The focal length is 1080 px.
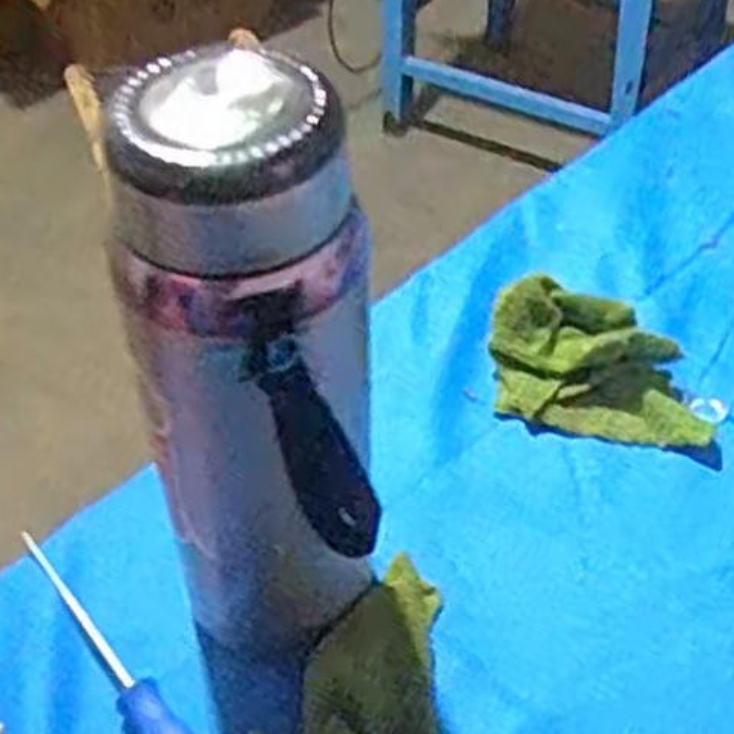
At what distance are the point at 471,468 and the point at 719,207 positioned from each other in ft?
0.829

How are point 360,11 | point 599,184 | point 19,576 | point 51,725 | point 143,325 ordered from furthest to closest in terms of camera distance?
1. point 360,11
2. point 599,184
3. point 19,576
4. point 51,725
5. point 143,325

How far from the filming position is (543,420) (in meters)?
0.525

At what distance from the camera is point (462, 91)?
5.996 feet

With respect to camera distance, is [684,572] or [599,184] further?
[599,184]

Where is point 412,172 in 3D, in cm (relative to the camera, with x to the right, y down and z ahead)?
(7.8, -33.3, 188.5)

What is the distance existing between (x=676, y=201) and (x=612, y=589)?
27.9 centimetres

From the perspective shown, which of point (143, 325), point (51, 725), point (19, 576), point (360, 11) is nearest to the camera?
point (143, 325)

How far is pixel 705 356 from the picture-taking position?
1.844 feet

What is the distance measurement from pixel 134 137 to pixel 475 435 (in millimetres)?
276

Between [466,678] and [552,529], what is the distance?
0.292 feet

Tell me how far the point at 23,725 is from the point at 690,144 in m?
0.524

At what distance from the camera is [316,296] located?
311mm

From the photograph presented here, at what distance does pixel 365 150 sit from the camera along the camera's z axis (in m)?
1.837

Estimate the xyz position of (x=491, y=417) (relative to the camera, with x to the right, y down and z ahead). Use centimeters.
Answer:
(6.0, 2.5, 52.8)

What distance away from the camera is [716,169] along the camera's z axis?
676 millimetres

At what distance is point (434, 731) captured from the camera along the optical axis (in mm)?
407

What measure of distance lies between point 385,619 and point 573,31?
1716mm

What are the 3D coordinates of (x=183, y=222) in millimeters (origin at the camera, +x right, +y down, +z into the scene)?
(-51, -39, 297)

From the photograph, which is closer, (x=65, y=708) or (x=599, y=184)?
(x=65, y=708)

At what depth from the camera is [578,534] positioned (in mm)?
487

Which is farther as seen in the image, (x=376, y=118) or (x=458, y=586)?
(x=376, y=118)

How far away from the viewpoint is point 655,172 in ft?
2.216
